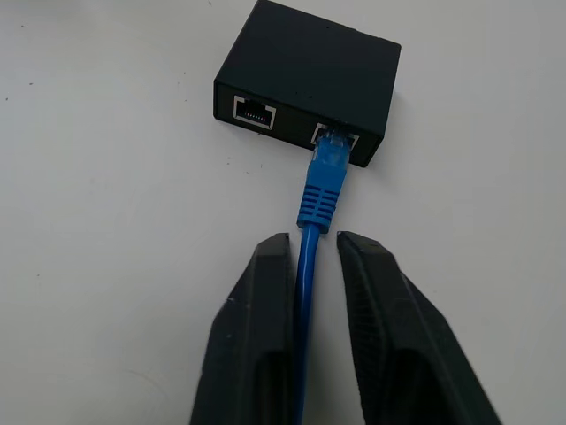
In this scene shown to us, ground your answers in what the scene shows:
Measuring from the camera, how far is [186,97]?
0.13 metres

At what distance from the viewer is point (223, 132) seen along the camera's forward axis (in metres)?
0.12

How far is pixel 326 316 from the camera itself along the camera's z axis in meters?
0.10

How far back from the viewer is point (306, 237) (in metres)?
0.10

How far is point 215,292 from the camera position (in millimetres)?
101

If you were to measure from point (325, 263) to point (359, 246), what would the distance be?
0.086 ft

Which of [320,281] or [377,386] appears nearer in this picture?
[377,386]

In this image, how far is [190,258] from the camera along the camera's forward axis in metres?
0.10

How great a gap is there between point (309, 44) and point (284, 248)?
0.07 metres

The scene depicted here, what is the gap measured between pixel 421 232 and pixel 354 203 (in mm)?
25

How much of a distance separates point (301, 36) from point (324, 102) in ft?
0.09

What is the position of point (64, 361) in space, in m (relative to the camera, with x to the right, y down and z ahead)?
(-0.056, 0.039, 0.090)

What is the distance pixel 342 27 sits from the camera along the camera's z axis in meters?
0.12

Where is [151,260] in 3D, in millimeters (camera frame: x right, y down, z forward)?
(-37, 14, 102)

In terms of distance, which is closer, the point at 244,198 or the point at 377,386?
the point at 377,386

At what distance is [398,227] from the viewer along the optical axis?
119 mm

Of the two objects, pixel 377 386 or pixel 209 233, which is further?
pixel 209 233
